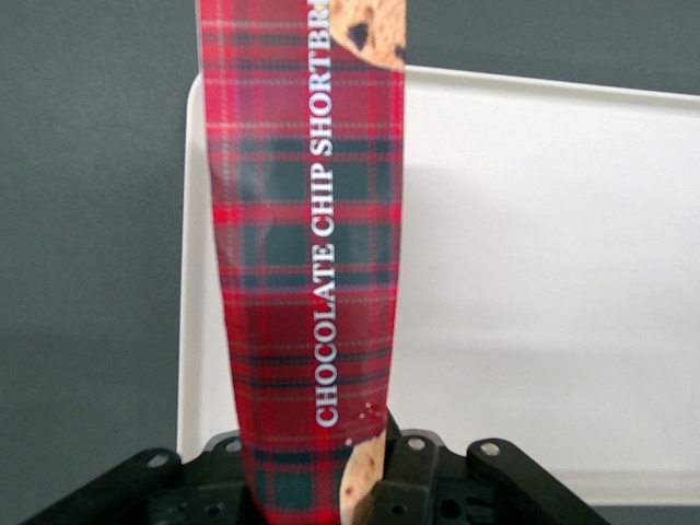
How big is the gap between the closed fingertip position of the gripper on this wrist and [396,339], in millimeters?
119

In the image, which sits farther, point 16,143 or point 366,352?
point 16,143

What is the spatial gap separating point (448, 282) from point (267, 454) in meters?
0.21

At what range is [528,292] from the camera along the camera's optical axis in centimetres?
28.1

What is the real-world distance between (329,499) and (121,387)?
226mm

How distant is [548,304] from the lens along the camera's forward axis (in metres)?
0.28

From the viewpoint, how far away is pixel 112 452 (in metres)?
0.27

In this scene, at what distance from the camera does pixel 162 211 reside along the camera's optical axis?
255mm

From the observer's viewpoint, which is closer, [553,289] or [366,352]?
[366,352]

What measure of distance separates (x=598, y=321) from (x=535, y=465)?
8.72 inches

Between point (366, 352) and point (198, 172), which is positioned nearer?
point (366, 352)

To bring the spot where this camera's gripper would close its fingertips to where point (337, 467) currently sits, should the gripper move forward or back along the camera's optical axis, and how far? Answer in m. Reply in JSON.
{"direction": "back", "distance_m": 0.078}

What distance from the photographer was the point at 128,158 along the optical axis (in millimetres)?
251

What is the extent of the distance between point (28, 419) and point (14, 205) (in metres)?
0.13

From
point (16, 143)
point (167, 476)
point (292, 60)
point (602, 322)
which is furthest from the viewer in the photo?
point (602, 322)

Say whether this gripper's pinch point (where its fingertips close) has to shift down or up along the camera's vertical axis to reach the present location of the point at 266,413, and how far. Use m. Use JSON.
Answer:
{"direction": "up", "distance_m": 0.024}

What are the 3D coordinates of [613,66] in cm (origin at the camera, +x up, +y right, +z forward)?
(13.1, 16.8, 27.3)

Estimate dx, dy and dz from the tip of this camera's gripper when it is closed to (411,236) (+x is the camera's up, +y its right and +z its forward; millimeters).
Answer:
(72, 49, 107)

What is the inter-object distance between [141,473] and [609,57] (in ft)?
1.09

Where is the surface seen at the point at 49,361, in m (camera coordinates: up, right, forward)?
(-0.057, -0.185, 0.257)

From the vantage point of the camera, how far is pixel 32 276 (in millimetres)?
251

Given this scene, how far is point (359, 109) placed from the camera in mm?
78

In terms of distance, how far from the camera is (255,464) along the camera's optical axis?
0.09 metres

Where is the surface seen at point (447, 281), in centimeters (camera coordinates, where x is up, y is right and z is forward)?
(-0.9, 6.1, 27.5)

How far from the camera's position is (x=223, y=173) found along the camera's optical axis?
0.254ft

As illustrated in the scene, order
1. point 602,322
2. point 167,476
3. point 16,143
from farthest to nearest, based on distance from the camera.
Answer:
point 602,322 → point 16,143 → point 167,476
